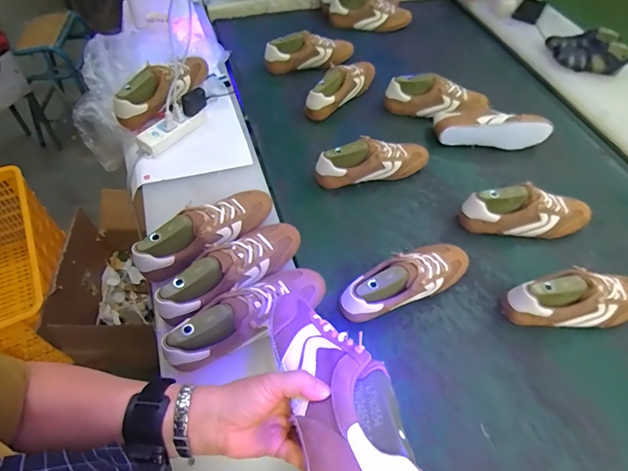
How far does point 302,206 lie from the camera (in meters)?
0.837

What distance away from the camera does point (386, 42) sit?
4.119 feet

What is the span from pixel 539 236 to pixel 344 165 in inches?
16.25

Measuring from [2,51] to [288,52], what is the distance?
123.0 centimetres

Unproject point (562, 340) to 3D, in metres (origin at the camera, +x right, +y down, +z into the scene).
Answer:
(0.427, 0.182, 0.716)

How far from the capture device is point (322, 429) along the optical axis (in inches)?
12.84

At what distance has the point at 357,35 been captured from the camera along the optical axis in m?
1.237

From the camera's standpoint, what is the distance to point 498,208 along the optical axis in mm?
783

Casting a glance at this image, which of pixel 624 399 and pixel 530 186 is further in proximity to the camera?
pixel 530 186

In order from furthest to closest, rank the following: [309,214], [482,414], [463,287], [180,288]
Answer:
[309,214] → [463,287] → [482,414] → [180,288]

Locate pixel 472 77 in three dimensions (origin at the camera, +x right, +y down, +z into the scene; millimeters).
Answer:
(472, -476, 1222)

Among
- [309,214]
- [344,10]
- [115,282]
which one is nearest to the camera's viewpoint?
[309,214]

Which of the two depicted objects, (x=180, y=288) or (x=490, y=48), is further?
(x=490, y=48)

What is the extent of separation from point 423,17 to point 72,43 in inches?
74.44

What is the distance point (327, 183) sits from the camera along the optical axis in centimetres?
84.1

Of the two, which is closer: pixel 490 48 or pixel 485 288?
pixel 485 288

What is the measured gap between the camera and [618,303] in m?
0.713

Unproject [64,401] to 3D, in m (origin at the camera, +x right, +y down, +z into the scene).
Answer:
(-0.219, 0.146, 0.326)

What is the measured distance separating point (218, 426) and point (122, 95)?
2.323 feet

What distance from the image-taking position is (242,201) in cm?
70.0

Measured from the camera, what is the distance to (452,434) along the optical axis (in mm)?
596

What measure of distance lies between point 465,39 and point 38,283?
4.966 ft

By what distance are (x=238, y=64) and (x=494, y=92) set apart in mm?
755
